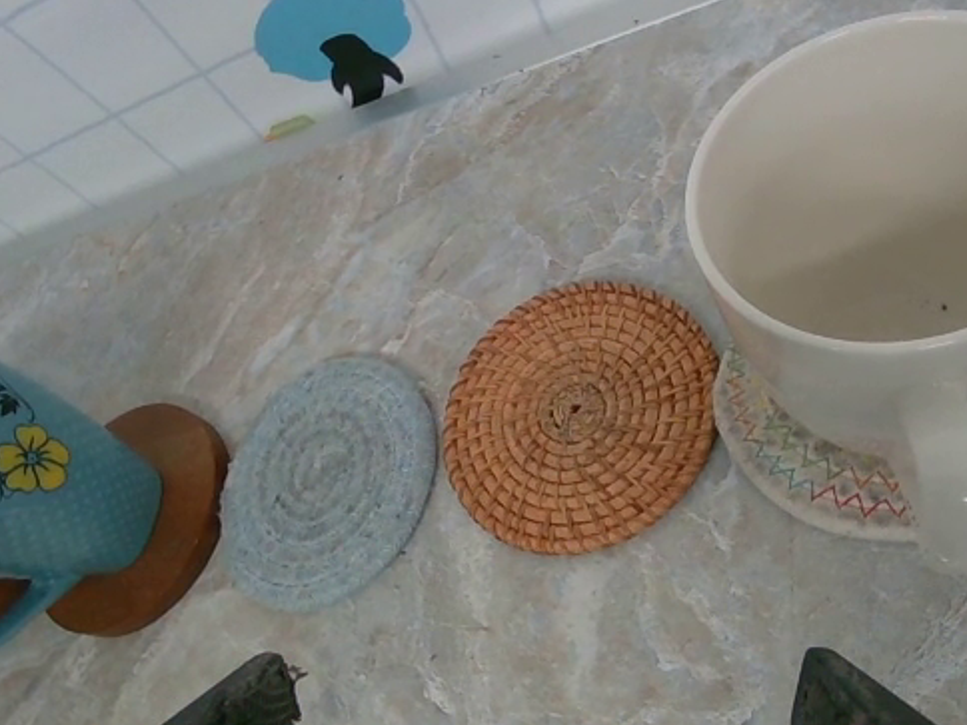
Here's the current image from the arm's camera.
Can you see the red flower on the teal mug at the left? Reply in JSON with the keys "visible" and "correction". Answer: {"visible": false, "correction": "The flower on the teal mug is yellow, not red."}
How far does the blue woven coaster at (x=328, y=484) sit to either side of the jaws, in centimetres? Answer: 8.5 cm to the left.
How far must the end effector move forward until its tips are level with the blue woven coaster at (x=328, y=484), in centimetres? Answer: 20.1 cm.
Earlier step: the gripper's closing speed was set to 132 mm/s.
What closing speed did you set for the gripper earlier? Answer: 132 mm/s
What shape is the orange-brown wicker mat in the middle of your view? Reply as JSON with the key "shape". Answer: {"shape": "round"}
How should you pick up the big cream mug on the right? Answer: Grip it gently but firmly by the handle or rim and keep it from knocking against anything, as it looks breakable.
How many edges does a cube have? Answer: Twelve edges
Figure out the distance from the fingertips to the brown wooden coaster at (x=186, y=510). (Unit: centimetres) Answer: 28.7 cm.
